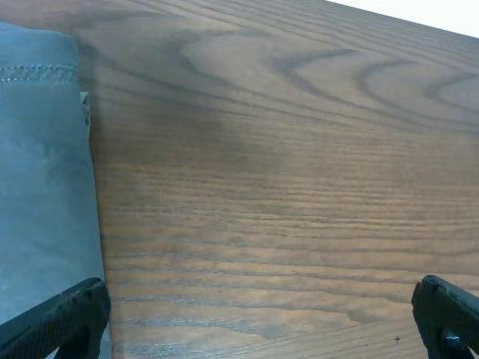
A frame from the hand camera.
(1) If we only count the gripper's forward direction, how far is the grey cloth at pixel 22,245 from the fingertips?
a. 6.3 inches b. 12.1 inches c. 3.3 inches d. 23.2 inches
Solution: c
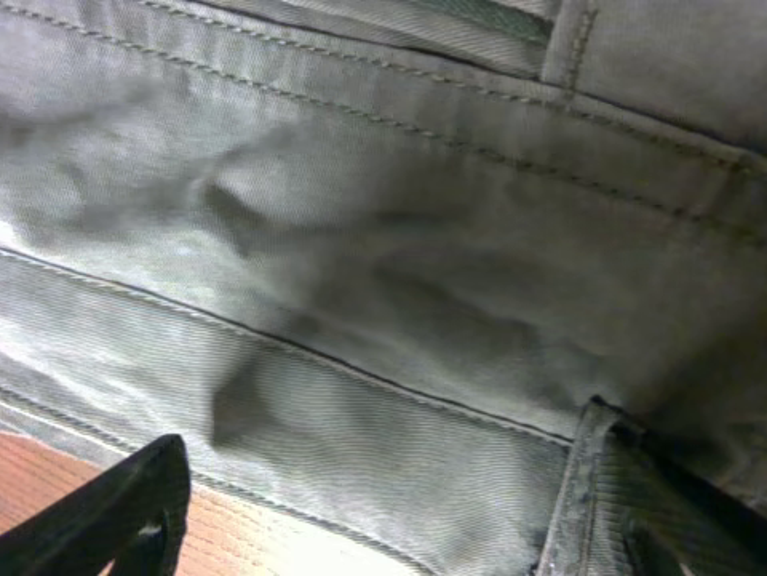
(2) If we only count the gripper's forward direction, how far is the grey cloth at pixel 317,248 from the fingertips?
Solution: 1.3 inches
